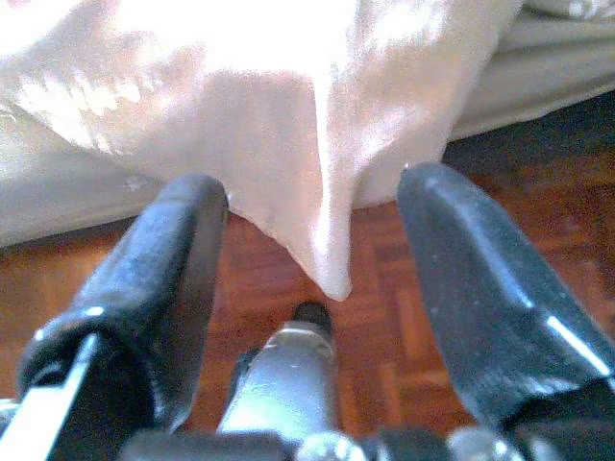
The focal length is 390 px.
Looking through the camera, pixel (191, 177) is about 0.086m away.
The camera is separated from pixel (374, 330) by 0.686m.
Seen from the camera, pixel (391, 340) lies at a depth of 0.685m.
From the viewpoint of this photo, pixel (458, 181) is 0.079m away.
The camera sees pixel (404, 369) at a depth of 0.685m.
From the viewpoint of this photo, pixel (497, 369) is 0.061m away.
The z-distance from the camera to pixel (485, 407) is 0.065m.
